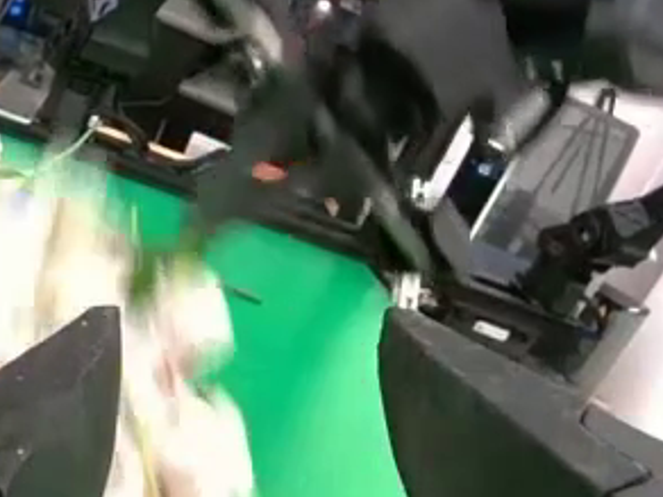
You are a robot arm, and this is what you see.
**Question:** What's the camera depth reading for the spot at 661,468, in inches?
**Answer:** 2.7 in.

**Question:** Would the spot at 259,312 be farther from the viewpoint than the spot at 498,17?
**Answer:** Yep.

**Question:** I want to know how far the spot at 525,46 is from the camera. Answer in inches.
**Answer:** 12.8 in.

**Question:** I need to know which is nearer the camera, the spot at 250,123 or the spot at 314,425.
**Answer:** The spot at 250,123.

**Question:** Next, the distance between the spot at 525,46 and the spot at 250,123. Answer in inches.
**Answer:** 4.7 in.

